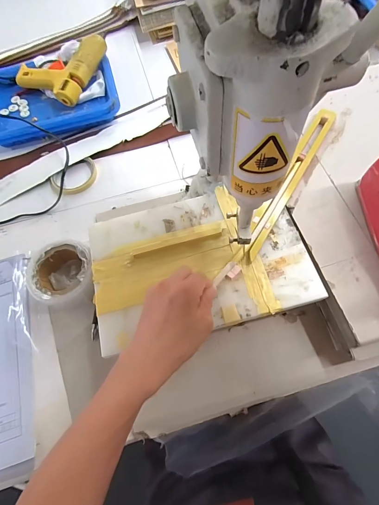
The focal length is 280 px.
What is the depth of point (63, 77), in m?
0.60
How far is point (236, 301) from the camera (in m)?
0.39
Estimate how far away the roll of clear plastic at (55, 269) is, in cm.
44.6
